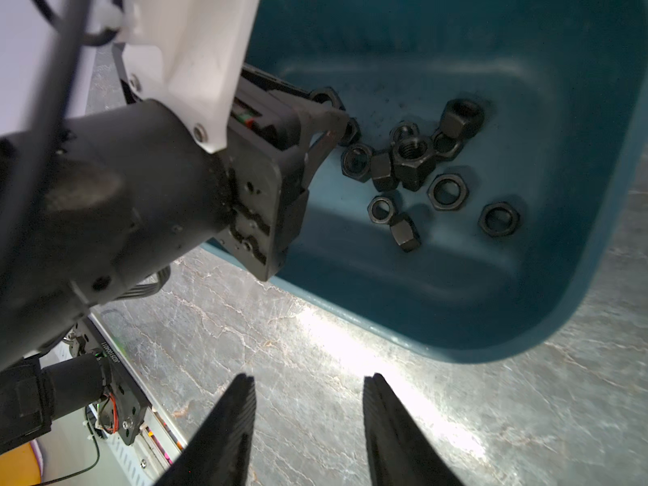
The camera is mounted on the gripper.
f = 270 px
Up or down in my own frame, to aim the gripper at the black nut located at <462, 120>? Up.
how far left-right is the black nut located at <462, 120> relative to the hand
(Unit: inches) Right 3.4 in.
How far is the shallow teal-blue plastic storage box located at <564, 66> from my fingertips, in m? 0.181 m.
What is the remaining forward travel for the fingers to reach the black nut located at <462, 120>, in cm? 10.1 cm.
